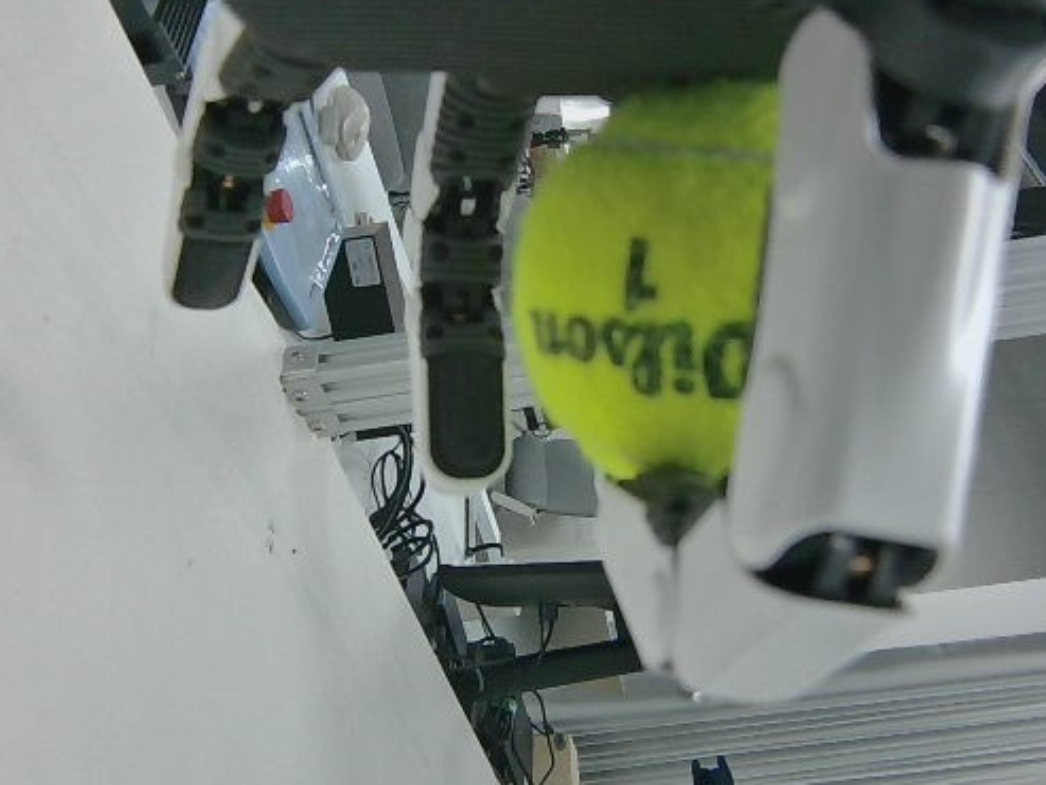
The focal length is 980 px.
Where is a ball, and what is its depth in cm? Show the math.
Location: (658, 278)
Edge pixels: (609, 483), (659, 94)
Size in the image = √((659 - 609)² + (483 - 94)²) = 392 px
Real size ≈ 4.7 cm
Distance from the camera = focal length · real size / size in the image = 980 · 4.7 / 392 = 11.8 cm
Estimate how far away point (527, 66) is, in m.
0.109
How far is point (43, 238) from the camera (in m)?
0.405
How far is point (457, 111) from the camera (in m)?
0.178
